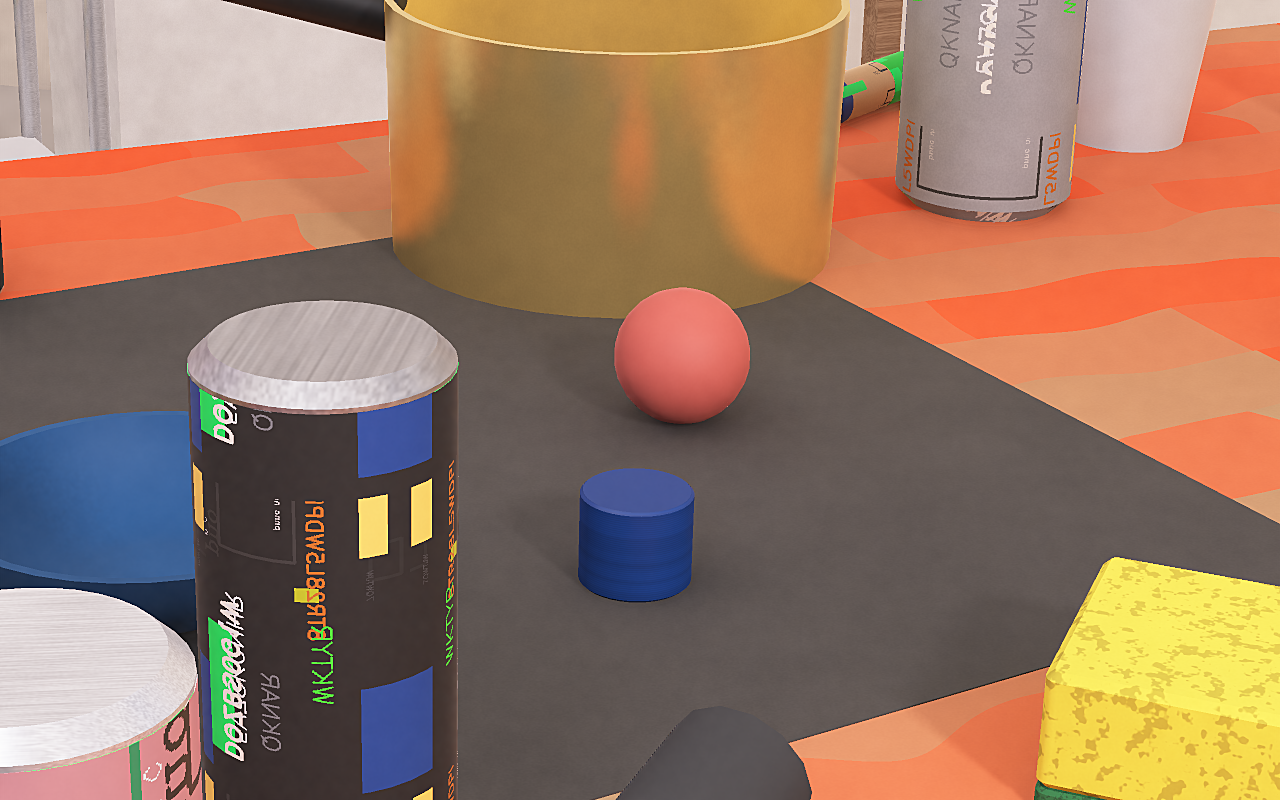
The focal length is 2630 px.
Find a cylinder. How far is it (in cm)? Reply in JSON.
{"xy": [635, 535], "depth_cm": 70.5}
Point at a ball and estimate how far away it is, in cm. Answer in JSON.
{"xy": [682, 355], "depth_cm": 80.6}
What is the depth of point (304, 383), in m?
0.496
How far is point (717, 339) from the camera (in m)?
0.809
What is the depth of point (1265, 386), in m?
0.877
